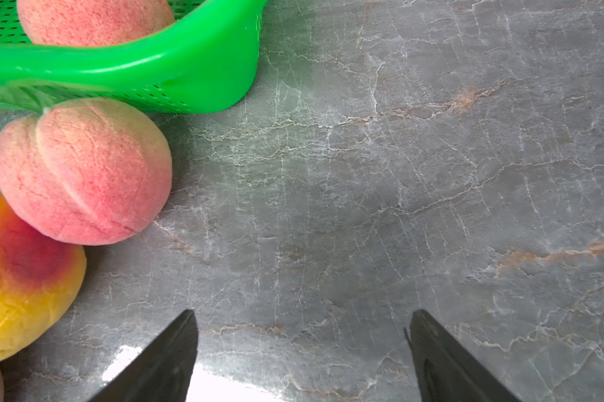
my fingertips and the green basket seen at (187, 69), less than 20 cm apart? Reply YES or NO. YES.
